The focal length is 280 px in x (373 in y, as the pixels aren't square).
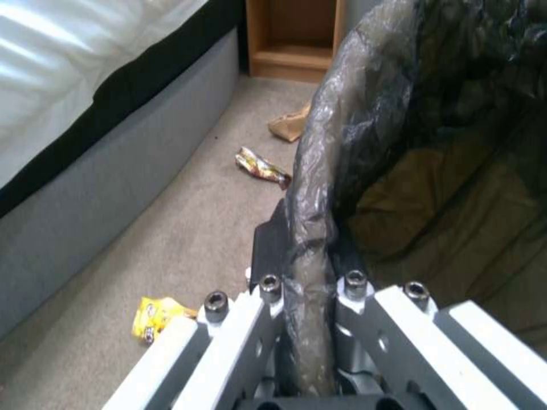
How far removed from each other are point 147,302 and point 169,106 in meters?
0.396

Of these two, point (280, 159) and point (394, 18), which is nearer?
point (394, 18)

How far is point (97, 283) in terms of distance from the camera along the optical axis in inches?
23.13

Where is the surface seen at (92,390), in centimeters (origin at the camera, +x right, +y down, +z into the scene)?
(-30.3, 23.2, 46.0)

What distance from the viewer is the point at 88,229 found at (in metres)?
0.594

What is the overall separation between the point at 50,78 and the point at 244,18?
0.876 m

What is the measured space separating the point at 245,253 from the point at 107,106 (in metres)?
0.373

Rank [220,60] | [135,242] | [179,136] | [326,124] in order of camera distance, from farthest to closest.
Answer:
[220,60], [179,136], [135,242], [326,124]

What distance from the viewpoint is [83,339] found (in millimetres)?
513

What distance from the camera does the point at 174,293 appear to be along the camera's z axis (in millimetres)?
571

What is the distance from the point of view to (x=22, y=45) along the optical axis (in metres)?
0.370

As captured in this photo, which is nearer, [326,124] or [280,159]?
[326,124]

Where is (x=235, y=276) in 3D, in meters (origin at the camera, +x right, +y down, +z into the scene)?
(-0.081, 0.114, 0.604)

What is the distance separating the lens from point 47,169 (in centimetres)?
48.8

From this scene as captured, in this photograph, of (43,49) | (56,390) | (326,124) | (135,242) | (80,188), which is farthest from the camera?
(135,242)

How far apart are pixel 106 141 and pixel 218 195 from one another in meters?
0.282

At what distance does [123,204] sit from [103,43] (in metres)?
0.278

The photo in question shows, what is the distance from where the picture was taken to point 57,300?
561 mm

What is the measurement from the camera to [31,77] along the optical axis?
38.9cm

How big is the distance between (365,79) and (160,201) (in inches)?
27.42

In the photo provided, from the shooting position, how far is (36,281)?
0.529m

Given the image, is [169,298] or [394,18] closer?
[394,18]

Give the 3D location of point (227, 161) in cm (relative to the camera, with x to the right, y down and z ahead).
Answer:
(-14.1, -10.5, 85.8)
